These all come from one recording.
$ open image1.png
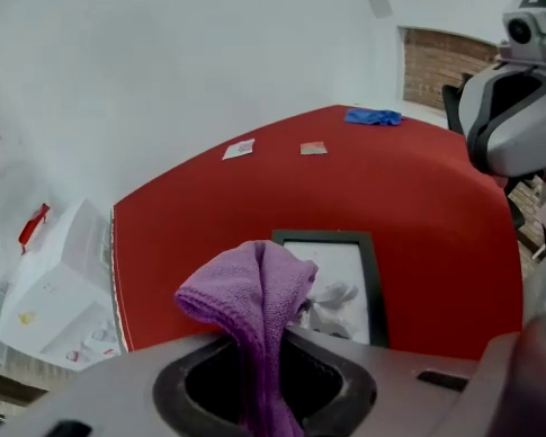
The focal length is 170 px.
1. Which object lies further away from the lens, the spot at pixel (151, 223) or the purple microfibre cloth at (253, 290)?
the spot at pixel (151, 223)
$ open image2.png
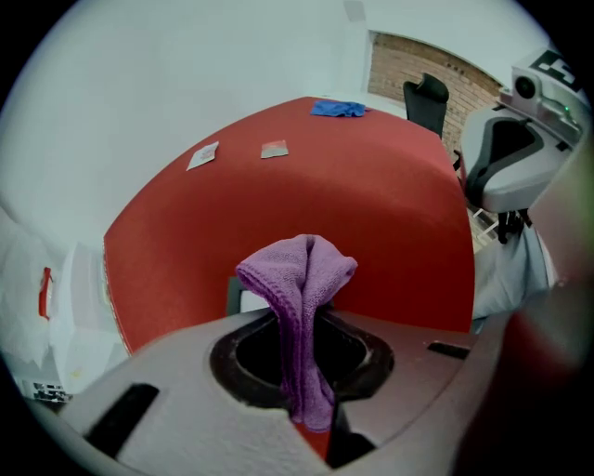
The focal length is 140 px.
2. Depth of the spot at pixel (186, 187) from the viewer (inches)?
9.9 in
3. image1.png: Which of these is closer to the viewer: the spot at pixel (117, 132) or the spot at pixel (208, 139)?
the spot at pixel (117, 132)
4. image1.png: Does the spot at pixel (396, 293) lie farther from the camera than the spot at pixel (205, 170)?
no
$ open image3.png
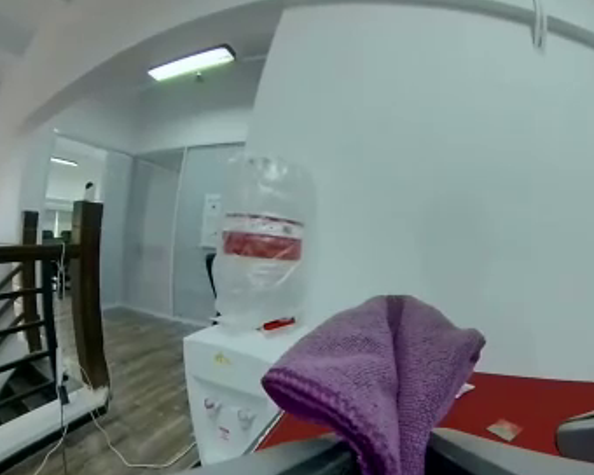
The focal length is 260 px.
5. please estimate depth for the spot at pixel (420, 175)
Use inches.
31.0 in
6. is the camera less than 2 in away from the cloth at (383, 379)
no
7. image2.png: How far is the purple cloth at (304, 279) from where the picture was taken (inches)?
4.0 in
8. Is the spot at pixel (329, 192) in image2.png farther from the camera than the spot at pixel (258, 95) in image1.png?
no
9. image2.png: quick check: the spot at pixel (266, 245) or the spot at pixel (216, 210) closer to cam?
the spot at pixel (266, 245)
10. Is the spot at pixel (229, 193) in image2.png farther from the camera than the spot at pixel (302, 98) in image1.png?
no
